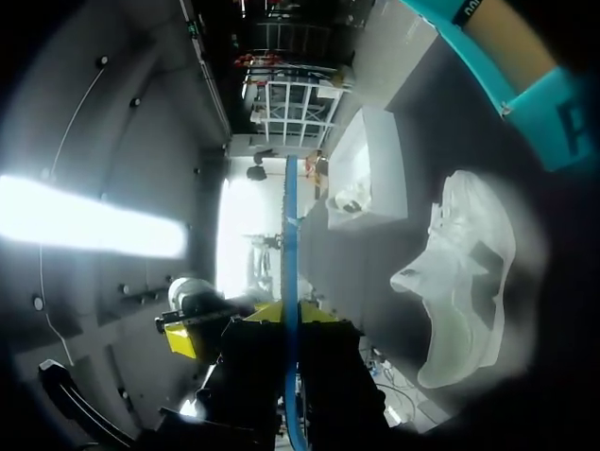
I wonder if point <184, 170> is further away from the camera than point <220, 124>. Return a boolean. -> False
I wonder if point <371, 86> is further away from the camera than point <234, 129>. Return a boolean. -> False
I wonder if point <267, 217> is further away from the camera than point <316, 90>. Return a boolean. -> True
